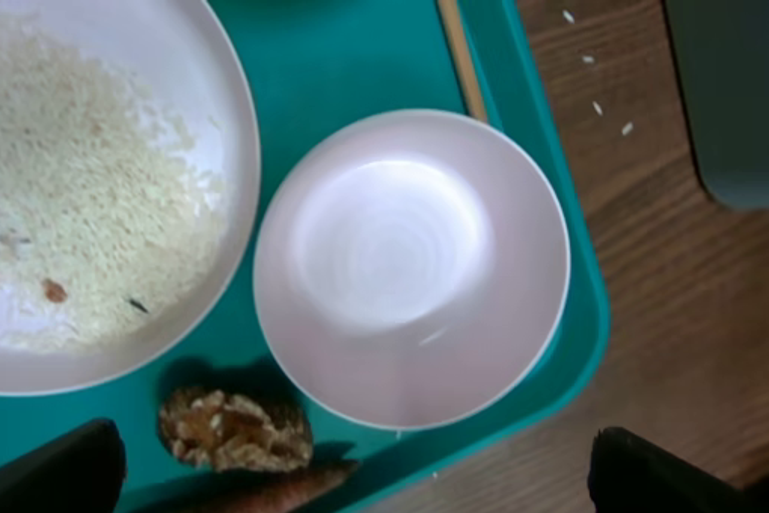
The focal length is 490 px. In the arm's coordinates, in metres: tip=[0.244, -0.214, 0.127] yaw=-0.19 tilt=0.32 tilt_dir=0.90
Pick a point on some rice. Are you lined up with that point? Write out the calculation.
Rice: pixel (33, 190)
Where the gripper would land: (314, 300)
Gap right in the image ≈ -0.109 m
Gap up in the image ≈ 0.047 m
Image right, in the arm's axes = (cos(yaw), sin(yaw)) = (cos(-0.19), sin(-0.19)) = (0.982, -0.189)
Image up, in the arm's axes = (-sin(yaw), cos(yaw)) = (0.189, 0.982)
Move = gap right × image right + gap up × image up = -0.109 × (0.982, -0.189) + 0.047 × (0.189, 0.982) = (-0.098, 0.067) m
Goal = tip + move = (0.244, -0.214) + (-0.098, 0.067) = (0.146, -0.147) m
Distance to move = √((-0.098)² + 0.067²) = 0.119 m
Lined up (within 0.02 m)? 0.119 ≥ 0.02, so no
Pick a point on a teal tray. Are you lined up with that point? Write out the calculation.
Teal tray: pixel (346, 59)
Where the gripper would land: (314, 300)
Gap right in the image ≈ 0.015 m
Gap up in the image ≈ 0.104 m
Image right, in the arm's axes = (cos(yaw), sin(yaw)) = (cos(-0.19), sin(-0.19)) = (0.982, -0.189)
Image up, in the arm's axes = (-sin(yaw), cos(yaw)) = (0.189, 0.982)
Move = gap right × image right + gap up × image up = 0.015 × (0.982, -0.189) + 0.104 × (0.189, 0.982) = (0.034, 0.099) m
Goal = tip + move = (0.244, -0.214) + (0.034, 0.099) = (0.278, -0.115) m
Distance to move = √(0.034² + 0.099²) = 0.105 m
Lined up (within 0.02 m)? 0.105 ≥ 0.02, so no
